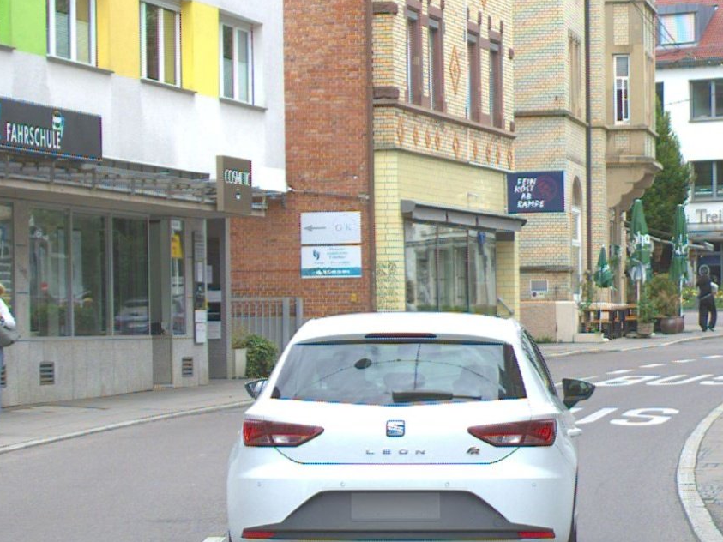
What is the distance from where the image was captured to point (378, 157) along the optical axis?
186 ft

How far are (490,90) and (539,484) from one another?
48.4 metres

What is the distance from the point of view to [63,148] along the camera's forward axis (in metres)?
35.8

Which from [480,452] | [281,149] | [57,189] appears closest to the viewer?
[480,452]

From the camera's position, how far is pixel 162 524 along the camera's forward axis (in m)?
19.9

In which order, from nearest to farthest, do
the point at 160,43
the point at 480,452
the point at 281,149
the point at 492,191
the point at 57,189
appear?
the point at 480,452 → the point at 57,189 → the point at 160,43 → the point at 281,149 → the point at 492,191

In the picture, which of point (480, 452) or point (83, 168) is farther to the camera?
point (83, 168)

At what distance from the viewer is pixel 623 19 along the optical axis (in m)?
76.2

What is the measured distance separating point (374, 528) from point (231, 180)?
29.0 meters

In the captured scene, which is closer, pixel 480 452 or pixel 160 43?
pixel 480 452

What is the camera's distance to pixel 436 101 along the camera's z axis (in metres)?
57.1

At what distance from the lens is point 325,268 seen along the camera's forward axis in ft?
187

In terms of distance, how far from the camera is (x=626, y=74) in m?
76.2

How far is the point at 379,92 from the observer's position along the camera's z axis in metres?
56.6

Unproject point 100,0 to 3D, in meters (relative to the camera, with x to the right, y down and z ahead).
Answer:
(-3.58, -3.69, 40.65)

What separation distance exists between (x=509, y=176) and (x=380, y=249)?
6.97 m

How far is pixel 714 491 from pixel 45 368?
16.7 metres

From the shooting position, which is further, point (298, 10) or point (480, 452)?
point (298, 10)

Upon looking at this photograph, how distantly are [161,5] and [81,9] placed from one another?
2847 mm

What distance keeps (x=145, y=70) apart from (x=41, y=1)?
398 cm

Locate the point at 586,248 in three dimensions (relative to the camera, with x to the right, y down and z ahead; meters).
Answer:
(5.50, -0.55, 71.75)

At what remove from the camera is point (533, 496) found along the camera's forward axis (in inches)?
536

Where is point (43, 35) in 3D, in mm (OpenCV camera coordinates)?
(-4071, -2993, 37910)
